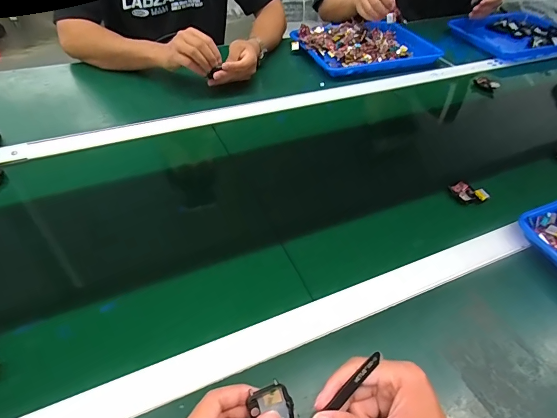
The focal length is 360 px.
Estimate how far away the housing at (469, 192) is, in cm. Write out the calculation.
Edges: (448, 186), (486, 200)
True size ≈ 6.4 cm
Size in pixels = sqrt((486 - 448)^2 + (200 - 186)^2) = 40 px
Distance from the camera = focal length * true size / size in pixels = 360 * 6.4 / 40 = 57.6 cm
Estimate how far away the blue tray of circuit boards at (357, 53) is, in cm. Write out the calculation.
Edges: (290, 34), (442, 55)
True size ≈ 39.5 cm
Size in pixels = sqrt((442 - 290)^2 + (55 - 34)^2) = 153 px
Distance from the camera = focal length * true size / size in pixels = 360 * 39.5 / 153 = 92.9 cm
